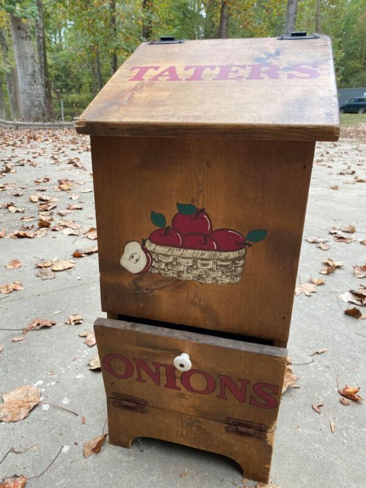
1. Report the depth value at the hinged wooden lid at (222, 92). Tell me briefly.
Its depth is about 870 millimeters.
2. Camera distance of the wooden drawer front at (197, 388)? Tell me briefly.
995 millimeters, roughly.
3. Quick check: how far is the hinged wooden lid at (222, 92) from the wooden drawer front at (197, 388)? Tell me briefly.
Close to 563 millimeters.
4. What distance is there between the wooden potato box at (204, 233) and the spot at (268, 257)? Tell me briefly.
~120 millimeters
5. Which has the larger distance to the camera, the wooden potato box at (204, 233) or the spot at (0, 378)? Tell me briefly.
My answer is the spot at (0, 378).
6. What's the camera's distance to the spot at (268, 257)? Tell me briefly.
I'd say 885 millimeters.
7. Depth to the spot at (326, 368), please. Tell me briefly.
Around 1343 millimeters.
